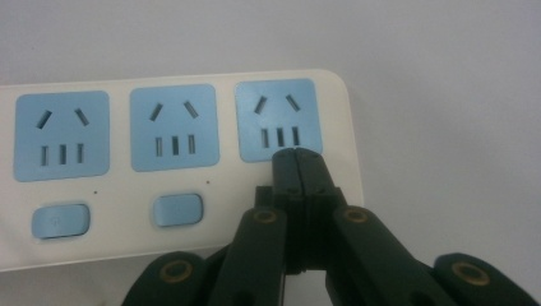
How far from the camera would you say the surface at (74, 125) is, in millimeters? About 107 mm
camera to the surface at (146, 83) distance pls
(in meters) About 0.113 m
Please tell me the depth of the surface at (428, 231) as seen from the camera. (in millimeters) About 144 mm
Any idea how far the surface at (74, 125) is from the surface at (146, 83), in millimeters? About 32 mm
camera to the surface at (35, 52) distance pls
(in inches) About 5.5 in
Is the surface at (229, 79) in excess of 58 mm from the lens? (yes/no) Yes
